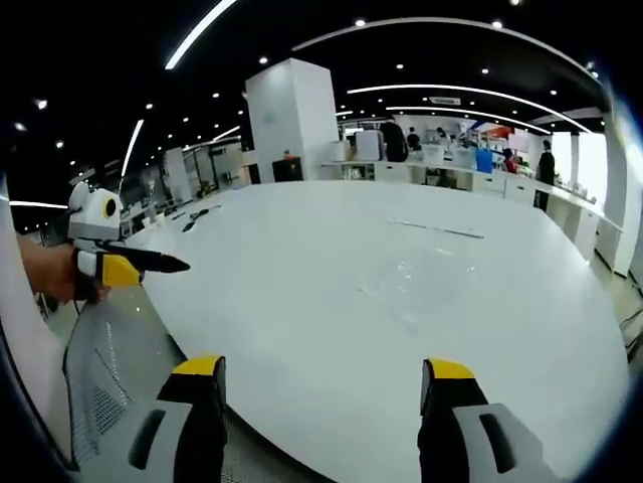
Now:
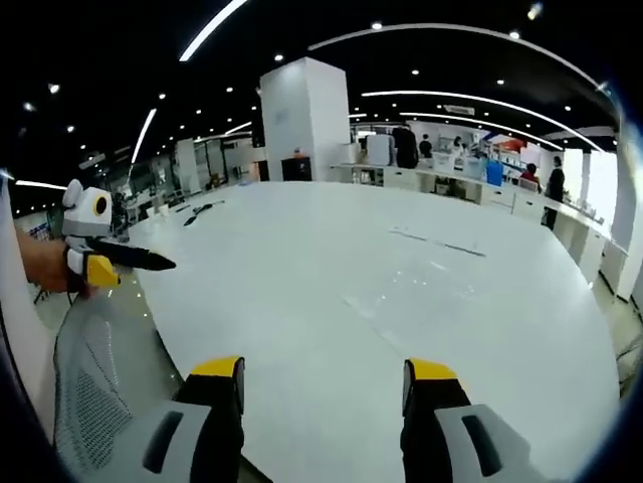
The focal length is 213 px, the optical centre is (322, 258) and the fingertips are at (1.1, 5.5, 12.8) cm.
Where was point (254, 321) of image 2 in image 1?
[266, 315]
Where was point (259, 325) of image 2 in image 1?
[271, 319]
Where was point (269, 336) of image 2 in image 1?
[282, 329]
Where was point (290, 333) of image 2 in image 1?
[303, 324]
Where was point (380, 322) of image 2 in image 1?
[390, 307]
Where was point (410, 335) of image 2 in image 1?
[419, 318]
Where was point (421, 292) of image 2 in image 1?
[426, 275]
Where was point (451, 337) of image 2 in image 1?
[459, 316]
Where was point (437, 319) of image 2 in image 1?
[444, 300]
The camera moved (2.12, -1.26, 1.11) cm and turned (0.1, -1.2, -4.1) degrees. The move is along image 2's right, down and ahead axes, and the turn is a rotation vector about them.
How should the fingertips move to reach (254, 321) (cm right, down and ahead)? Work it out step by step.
In image 1: (266, 315)
Lens distortion: too large to triangulate
Depth by eye: about 30.5 cm
Right of the camera: about -10.4 cm
Down from the camera: about 9.6 cm
From the fingertips = (right, down, depth) - fingertips = (-10.4, 9.6, 30.5) - (1.1, 5.5, 12.8) = (-11.5, 4.1, 17.7) cm
Between the fingers? no
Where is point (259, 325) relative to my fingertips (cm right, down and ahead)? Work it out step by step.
In image 1: (271, 319)
Lens distortion: too large to triangulate
Depth by eye: about 29.8 cm
Right of the camera: about -9.4 cm
Down from the camera: about 10.0 cm
From the fingertips = (right, down, depth) - fingertips = (-9.4, 10.0, 29.8) - (1.1, 5.5, 12.8) = (-10.5, 4.5, 17.0) cm
Between the fingers? no
